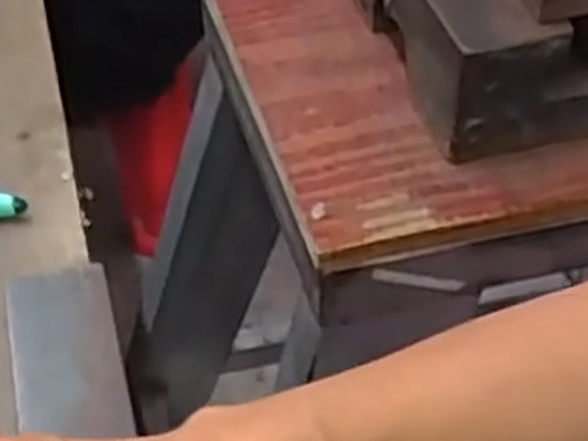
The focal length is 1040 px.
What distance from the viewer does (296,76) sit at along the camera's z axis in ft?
2.164

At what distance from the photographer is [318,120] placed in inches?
24.97

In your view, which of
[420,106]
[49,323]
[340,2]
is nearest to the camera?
[49,323]

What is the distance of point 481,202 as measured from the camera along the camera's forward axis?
0.583 m

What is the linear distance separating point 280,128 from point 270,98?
2.6 centimetres

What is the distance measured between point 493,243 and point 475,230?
18mm

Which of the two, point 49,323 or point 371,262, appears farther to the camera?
point 371,262

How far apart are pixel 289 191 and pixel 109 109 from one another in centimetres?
72.4

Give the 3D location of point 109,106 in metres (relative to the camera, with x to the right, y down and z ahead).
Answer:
(-0.228, -0.141, 1.267)

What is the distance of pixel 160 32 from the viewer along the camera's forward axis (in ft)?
3.927

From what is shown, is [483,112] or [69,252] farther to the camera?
[483,112]

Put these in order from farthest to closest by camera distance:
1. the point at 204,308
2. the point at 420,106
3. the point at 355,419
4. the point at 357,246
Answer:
the point at 204,308, the point at 420,106, the point at 357,246, the point at 355,419

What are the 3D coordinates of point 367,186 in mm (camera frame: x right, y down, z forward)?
(41, -19, 595)

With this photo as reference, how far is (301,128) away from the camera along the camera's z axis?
2.061ft

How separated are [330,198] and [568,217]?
133mm

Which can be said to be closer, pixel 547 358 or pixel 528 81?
pixel 547 358

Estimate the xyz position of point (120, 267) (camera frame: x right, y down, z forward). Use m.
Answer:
(-0.243, 0.066, 1.444)

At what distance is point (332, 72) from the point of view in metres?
0.667

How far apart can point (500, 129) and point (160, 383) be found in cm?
61.9

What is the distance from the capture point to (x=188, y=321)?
3.167ft

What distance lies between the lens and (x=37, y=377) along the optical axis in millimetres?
450

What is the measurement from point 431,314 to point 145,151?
77.7 centimetres

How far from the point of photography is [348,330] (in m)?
0.613
